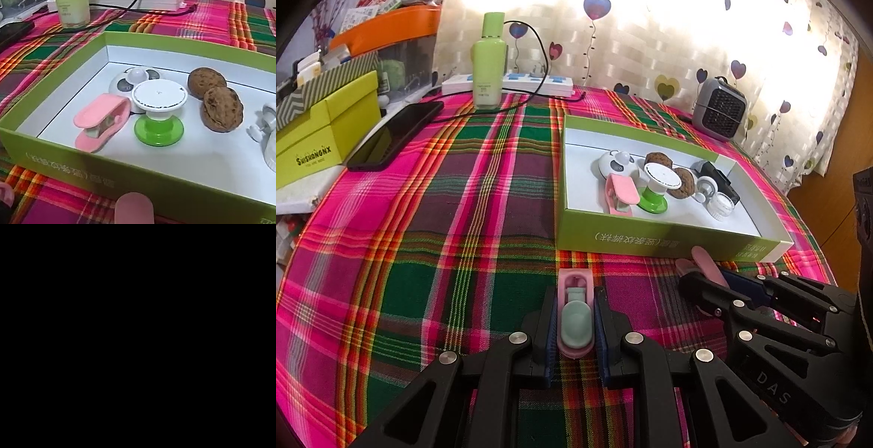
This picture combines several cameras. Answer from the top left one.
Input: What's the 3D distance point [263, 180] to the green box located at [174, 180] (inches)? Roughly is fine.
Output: 3in
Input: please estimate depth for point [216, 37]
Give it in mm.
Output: 303mm
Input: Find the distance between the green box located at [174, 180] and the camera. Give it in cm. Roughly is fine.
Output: 10cm
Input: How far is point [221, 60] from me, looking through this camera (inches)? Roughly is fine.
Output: 8in
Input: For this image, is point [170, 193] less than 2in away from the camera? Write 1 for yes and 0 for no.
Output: 0
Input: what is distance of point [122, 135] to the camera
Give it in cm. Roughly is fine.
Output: 18cm
